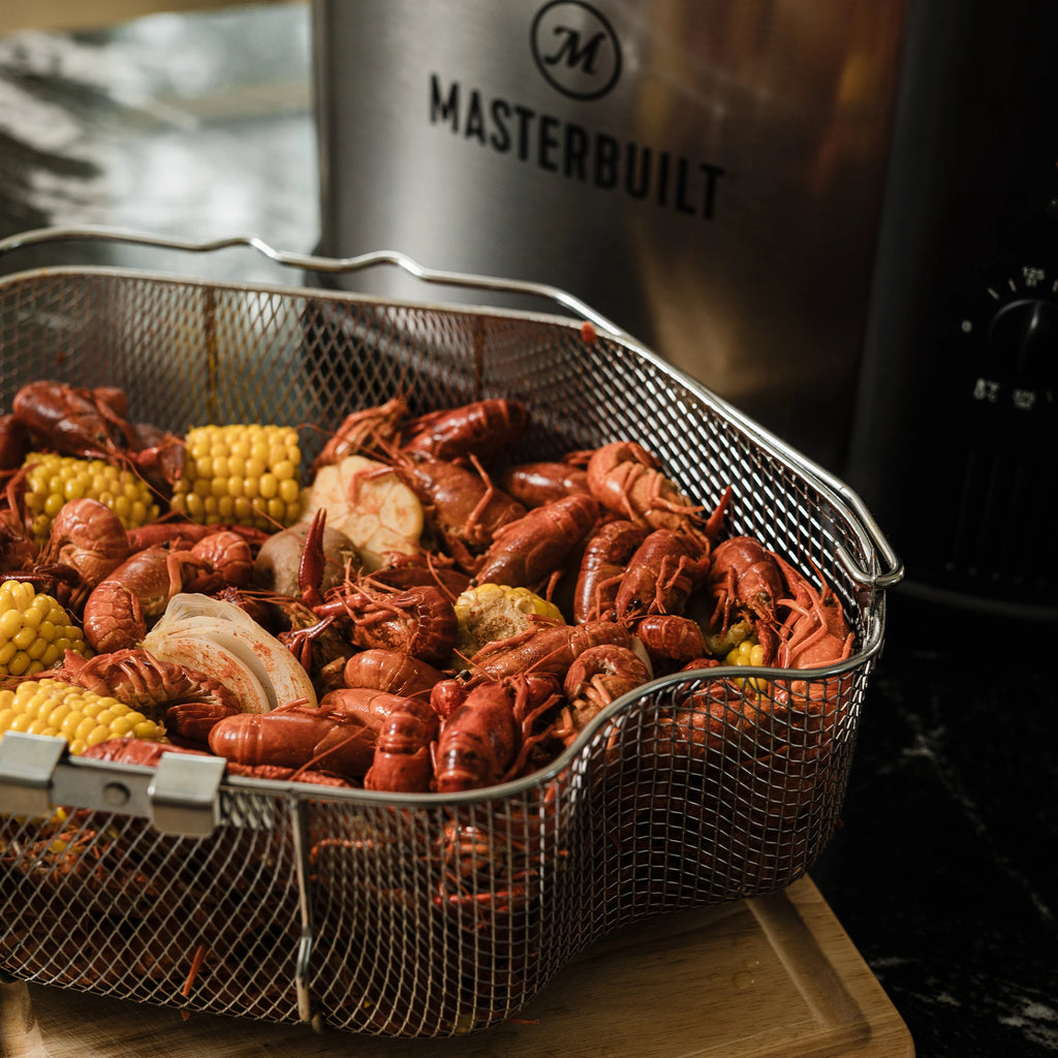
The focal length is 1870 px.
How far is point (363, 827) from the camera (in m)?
0.617
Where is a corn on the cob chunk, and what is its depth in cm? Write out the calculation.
Position in the image: (81, 485)
Edges: (26, 485), (153, 497)
Size in the image = √((153 - 26)² + (497 - 485)²) = 128 px
Actual size ≈ 6.0 cm
Depth = focal length · actual size / size in the image = 1870 · 6.0 / 128 = 87.7 cm
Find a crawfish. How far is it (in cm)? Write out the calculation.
Position in the image: (155, 689)
Edges: (66, 659), (232, 714)
Size in the image = √((232 - 66)² + (714 - 659)²) = 175 px
Actual size ≈ 6.9 cm
Depth = focal length · actual size / size in the image = 1870 · 6.9 / 175 = 73.7 cm
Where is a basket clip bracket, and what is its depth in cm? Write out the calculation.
Position in the image: (186, 795)
Edges: (177, 833), (195, 756)
Size in the image = √((195 - 177)² + (833 - 756)²) = 79 px
Actual size ≈ 2.5 cm
Depth = focal length · actual size / size in the image = 1870 · 2.5 / 79 = 59.2 cm
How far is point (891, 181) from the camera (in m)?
0.844
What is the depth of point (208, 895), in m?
0.647
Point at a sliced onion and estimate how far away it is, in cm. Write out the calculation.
Position in the image: (230, 652)
Edges: (163, 614), (315, 701)
Size in the image = √((315 - 163)² + (701 - 614)²) = 175 px
Actual size ≈ 7.2 cm
Depth = focal length · actual size / size in the image = 1870 · 7.2 / 175 = 76.9 cm
